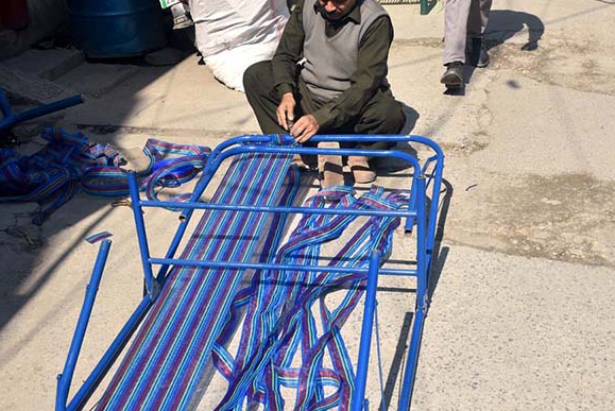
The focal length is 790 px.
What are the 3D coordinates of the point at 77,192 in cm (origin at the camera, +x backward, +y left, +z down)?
(-421, 122, -7)

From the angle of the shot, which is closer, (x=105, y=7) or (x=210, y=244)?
(x=210, y=244)

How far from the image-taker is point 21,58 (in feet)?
20.1

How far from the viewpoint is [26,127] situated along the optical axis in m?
5.02

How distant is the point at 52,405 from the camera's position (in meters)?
2.72

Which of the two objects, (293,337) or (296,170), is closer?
(293,337)

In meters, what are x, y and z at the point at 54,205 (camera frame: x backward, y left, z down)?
(-4.05, 1.29, 0.00)

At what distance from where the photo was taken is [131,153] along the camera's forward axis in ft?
15.5

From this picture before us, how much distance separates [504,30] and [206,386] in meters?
4.78

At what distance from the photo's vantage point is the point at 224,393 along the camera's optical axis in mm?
2747

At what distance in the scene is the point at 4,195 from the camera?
4.13 metres

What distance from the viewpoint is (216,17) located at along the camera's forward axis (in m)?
5.68

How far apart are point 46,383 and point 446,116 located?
3.08 metres

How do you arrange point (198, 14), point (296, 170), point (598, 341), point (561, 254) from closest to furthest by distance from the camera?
point (598, 341) → point (561, 254) → point (296, 170) → point (198, 14)

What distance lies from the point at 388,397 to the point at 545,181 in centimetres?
191

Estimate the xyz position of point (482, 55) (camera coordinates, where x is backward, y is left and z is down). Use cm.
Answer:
(-579, -129, -110)

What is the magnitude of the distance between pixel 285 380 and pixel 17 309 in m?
1.24

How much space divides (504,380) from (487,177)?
66.2 inches

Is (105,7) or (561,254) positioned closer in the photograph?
(561,254)

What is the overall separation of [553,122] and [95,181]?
2744mm

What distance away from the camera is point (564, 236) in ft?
11.8

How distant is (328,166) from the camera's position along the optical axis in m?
4.01

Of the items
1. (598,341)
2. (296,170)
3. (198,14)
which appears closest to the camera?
(598,341)
